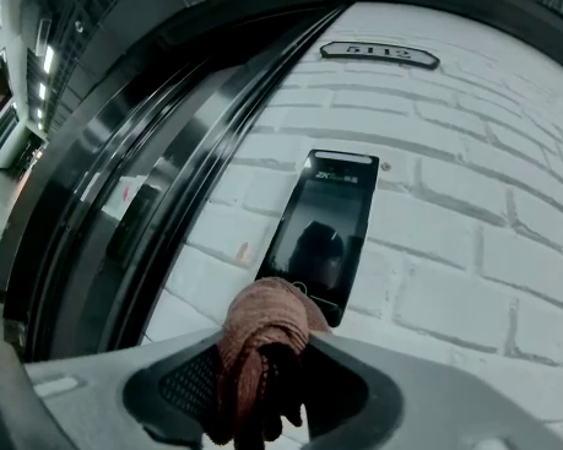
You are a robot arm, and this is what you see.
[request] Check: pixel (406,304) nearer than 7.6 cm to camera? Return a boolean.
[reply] False
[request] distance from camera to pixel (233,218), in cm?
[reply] It's about 20.8 cm away.
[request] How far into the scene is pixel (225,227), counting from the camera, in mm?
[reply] I'd say 205 mm.
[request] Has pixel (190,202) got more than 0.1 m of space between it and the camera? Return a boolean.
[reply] True
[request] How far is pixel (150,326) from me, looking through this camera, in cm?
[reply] It's about 17.0 cm away.
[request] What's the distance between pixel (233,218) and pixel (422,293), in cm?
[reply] Roughly 20.1 cm in a straight line.
